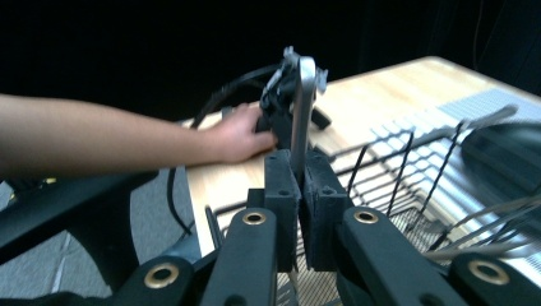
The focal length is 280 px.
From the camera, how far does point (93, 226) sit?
16.38 inches

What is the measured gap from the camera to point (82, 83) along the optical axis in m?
1.082

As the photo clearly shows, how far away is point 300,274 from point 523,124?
0.365 m

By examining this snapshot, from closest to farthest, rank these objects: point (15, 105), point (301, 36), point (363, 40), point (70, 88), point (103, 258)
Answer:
point (15, 105), point (103, 258), point (70, 88), point (301, 36), point (363, 40)

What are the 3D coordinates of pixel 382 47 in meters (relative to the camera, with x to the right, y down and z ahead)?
(0.590, -0.553, 1.454)

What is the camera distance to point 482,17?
1.294 m

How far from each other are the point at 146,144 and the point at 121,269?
287mm

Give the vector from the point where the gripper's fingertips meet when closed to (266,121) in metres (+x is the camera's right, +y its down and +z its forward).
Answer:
(-0.015, -0.051, 0.287)

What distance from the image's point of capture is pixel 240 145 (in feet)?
1.285

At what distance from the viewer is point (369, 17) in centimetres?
132.6

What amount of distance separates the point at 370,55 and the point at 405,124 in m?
1.157

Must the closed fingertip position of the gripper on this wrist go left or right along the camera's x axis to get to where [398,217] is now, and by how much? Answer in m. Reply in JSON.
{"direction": "right", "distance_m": 0.137}

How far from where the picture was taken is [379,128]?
449mm

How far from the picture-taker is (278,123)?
0.358 meters

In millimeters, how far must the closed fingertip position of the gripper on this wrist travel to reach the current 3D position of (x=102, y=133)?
281

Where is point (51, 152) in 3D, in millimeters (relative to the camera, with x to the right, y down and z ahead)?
(-226, 0, 284)

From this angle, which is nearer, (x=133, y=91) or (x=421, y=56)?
(x=133, y=91)

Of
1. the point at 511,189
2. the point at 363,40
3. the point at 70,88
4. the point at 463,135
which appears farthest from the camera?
the point at 363,40

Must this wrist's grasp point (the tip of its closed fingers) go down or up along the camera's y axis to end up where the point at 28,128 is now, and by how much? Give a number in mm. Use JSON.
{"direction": "up", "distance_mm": 31}

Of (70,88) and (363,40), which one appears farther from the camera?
(363,40)

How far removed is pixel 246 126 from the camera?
1.293 ft

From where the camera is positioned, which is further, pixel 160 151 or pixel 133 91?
pixel 133 91

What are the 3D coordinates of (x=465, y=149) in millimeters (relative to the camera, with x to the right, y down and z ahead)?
(252, -4, 356)

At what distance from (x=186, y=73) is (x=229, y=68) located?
0.186 metres

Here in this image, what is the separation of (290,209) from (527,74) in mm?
1740

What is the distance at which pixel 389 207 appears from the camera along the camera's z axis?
308mm

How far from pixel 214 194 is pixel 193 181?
4.5 cm
